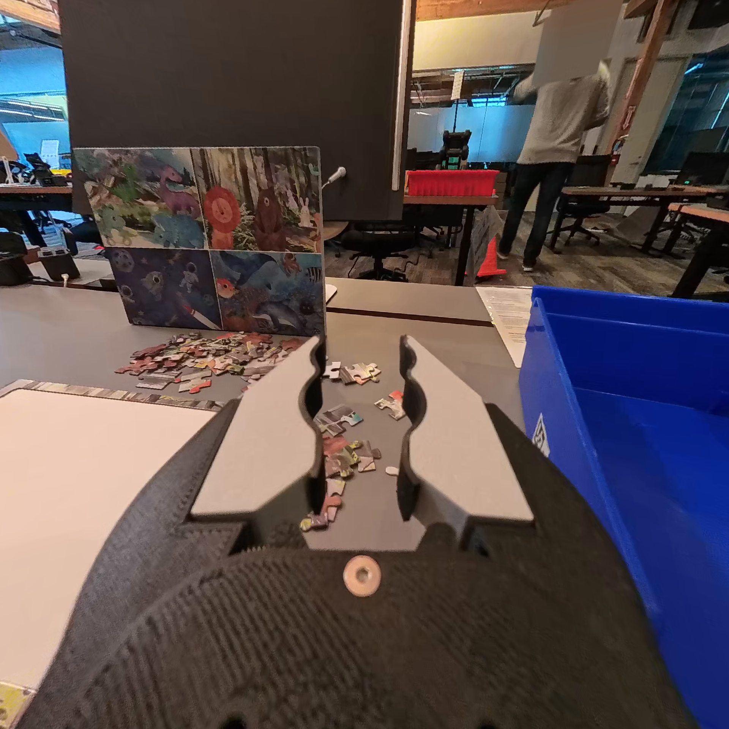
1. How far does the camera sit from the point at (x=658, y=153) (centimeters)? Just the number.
491.8
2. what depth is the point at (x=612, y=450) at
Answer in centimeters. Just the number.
25.3
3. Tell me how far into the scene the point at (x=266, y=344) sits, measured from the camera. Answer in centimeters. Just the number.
40.4
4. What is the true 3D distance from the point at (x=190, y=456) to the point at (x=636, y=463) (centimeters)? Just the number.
31.4
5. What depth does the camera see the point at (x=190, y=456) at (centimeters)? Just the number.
7.5
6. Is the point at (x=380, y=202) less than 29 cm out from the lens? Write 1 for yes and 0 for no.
0
